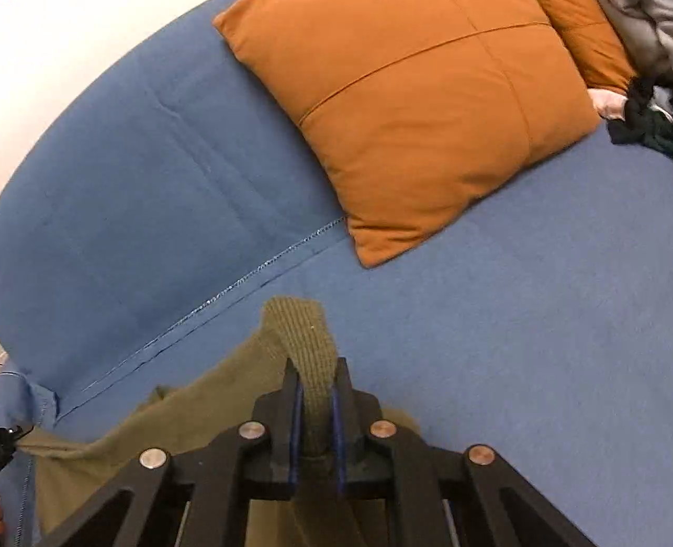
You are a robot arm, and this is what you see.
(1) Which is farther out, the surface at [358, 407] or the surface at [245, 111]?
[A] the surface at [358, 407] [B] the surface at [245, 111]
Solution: [B]
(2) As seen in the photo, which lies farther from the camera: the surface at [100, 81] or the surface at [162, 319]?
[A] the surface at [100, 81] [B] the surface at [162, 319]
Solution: [B]
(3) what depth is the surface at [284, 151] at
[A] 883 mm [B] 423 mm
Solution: [B]
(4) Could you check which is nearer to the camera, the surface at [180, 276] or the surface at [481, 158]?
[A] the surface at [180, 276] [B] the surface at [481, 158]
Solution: [B]
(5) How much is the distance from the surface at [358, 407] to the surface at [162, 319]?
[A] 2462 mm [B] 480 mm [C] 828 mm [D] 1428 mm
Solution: [B]
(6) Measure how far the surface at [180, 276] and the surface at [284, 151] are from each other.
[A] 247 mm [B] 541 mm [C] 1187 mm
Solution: [A]
